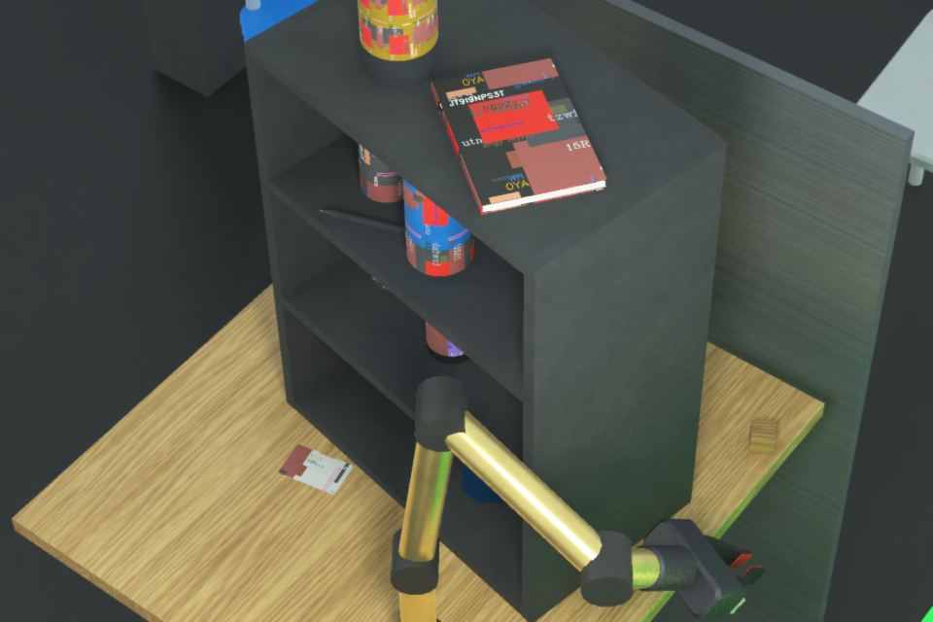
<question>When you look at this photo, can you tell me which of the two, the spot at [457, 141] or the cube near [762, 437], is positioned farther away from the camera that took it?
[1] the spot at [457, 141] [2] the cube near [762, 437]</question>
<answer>[2] the cube near [762, 437]</answer>
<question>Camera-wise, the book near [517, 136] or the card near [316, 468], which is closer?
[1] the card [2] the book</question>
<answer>[2] the book</answer>
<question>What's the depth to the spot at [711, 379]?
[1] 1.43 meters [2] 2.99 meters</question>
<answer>[2] 2.99 meters</answer>
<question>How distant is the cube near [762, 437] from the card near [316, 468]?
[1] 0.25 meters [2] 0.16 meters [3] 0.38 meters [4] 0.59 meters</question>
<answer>[4] 0.59 meters</answer>
